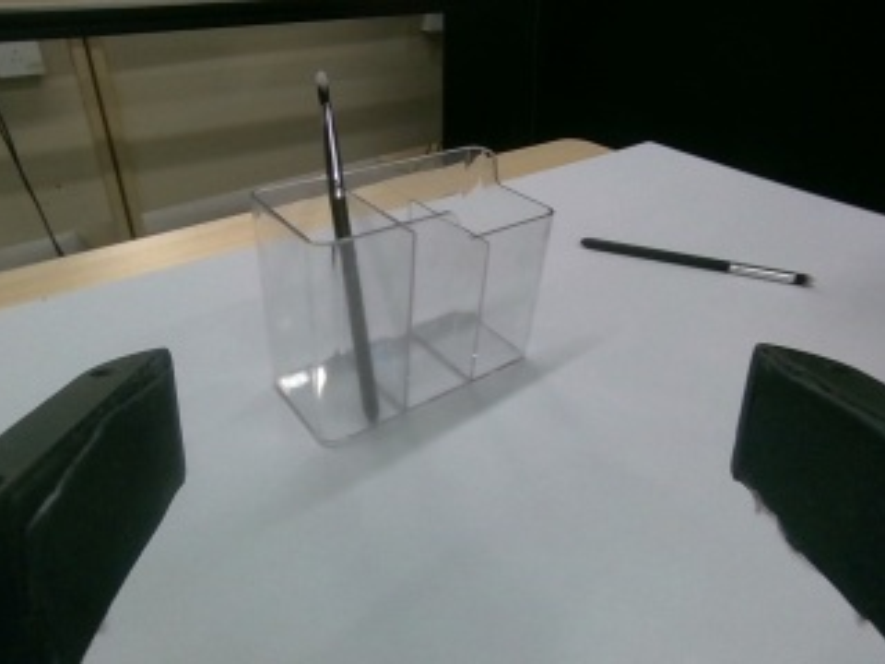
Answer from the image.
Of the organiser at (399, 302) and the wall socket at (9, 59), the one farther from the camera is the wall socket.
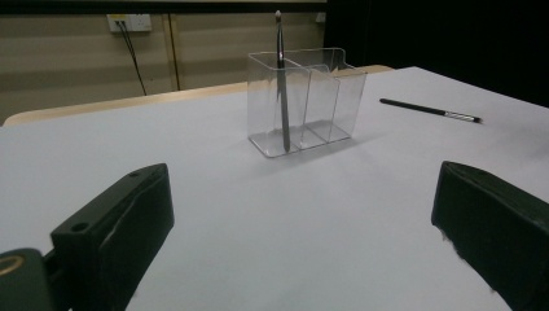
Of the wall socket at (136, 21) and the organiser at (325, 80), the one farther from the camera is the wall socket.
